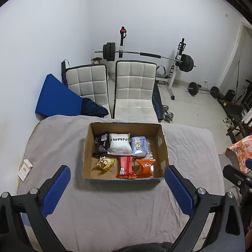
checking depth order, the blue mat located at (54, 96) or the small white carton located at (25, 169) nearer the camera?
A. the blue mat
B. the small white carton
B.
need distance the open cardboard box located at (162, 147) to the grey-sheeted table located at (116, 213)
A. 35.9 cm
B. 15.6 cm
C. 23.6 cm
A.
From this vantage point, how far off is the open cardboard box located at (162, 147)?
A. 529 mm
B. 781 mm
A.
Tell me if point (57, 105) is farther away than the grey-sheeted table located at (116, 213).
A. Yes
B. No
A.
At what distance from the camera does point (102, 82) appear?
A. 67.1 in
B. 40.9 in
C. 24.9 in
B.
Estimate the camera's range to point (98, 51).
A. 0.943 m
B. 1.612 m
B.
